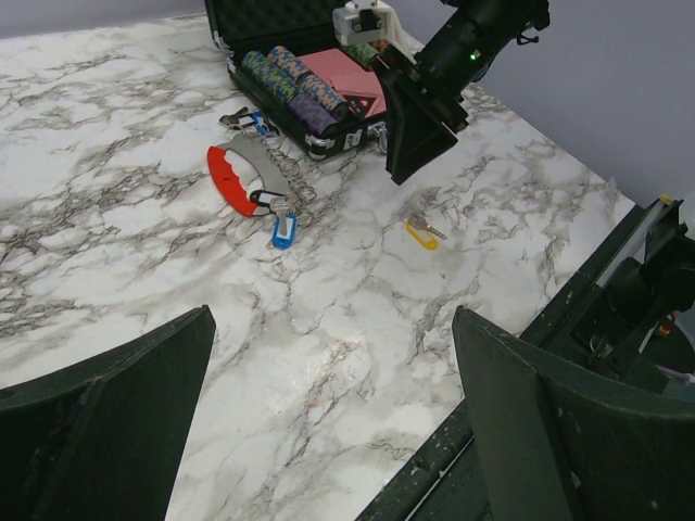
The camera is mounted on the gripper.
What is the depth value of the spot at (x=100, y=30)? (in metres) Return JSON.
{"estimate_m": 0.607}
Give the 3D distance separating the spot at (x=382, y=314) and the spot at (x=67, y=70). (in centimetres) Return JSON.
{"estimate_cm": 51.1}
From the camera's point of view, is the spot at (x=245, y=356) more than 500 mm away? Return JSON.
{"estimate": false}
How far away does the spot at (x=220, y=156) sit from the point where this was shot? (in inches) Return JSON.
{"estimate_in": 20.5}
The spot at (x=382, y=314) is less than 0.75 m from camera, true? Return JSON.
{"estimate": true}
